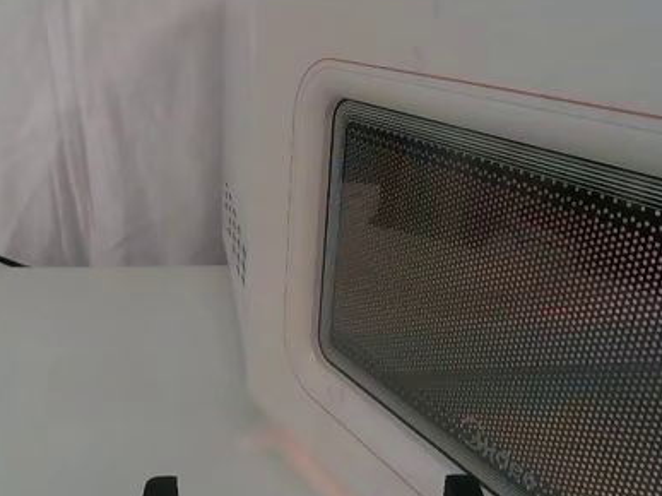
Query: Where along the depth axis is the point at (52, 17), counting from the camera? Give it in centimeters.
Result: Around 59.4 cm.
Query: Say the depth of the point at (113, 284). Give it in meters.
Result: The point at (113, 284) sits about 0.574 m away.
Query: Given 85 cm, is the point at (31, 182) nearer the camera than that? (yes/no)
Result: Yes
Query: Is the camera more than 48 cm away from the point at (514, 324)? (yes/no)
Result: No
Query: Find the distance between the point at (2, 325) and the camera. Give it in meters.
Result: Approximately 0.489 m.
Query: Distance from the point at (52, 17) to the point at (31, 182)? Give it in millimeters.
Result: Roughly 155 mm.
